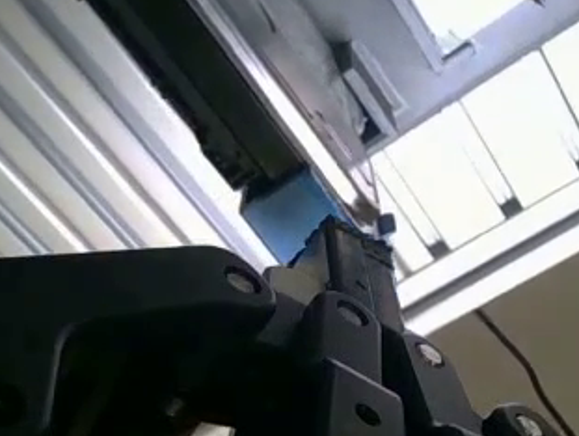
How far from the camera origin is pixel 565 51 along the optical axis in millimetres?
312

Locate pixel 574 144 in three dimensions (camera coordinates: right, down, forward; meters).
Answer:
(0.129, -0.033, 0.332)

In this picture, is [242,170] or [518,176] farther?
[518,176]

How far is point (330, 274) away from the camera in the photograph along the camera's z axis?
0.445 feet

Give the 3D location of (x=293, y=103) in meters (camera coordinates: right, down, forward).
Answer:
(0.001, -0.026, 0.174)

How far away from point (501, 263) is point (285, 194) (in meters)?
0.215

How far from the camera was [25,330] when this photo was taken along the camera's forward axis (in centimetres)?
8.5

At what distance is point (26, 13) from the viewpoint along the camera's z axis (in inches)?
12.30

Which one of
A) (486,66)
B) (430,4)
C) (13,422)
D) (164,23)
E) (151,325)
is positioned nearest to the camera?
(13,422)

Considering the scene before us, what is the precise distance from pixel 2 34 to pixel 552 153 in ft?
0.793

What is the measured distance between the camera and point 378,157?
13.24 inches

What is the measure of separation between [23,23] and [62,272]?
9.67 inches

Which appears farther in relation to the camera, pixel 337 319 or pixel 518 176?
pixel 518 176

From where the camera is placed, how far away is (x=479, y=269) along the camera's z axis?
0.363 m

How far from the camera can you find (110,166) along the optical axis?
13.48 inches

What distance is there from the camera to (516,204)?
1.134 feet

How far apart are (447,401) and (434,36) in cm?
21.3
